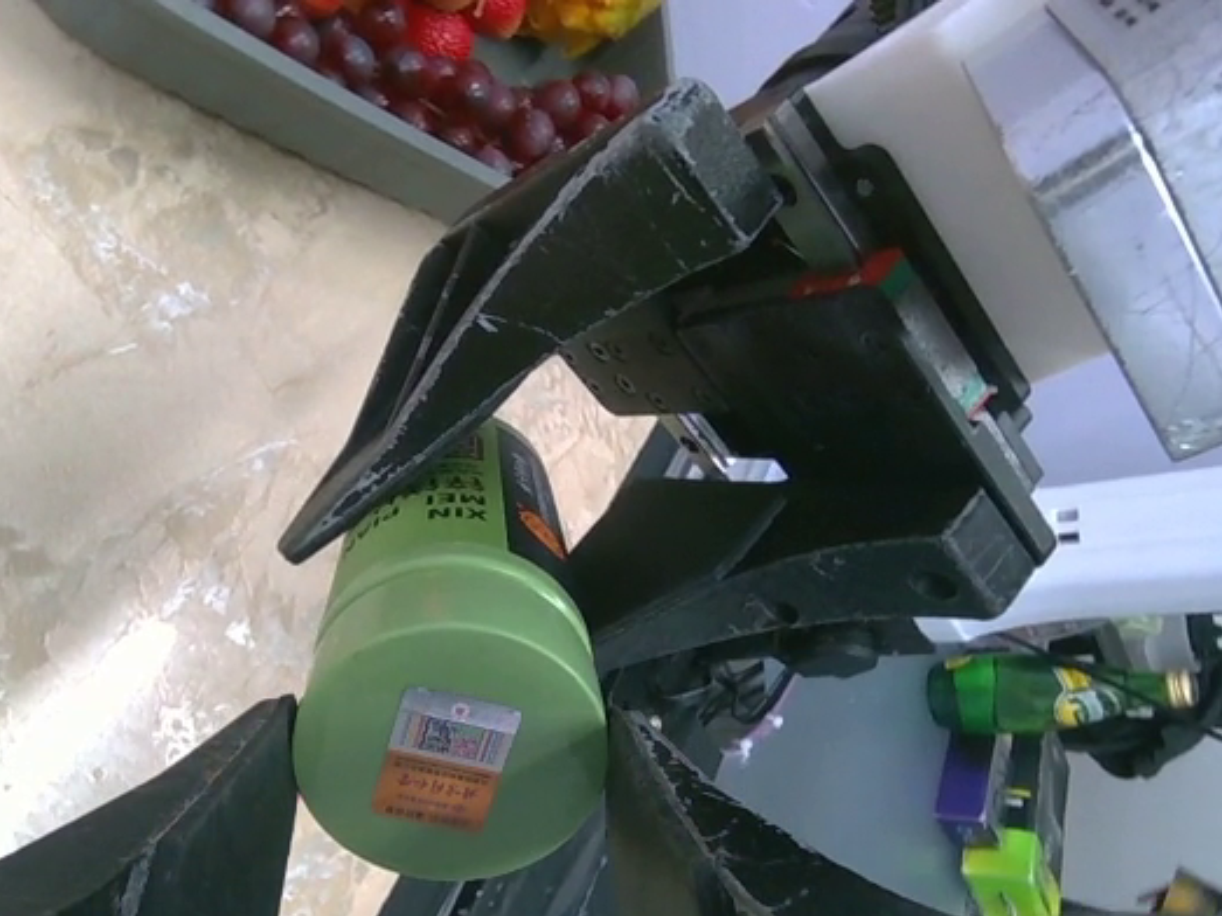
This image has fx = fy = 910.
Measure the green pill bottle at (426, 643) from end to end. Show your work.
Real size ≈ 7.0 cm
Endpoints: (391, 502), (484, 876)
Apparent size = √((484 − 391)² + (876 − 502)²) = 385 px
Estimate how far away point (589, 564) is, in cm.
21.4
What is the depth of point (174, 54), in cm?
31.7
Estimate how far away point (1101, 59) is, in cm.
8.1
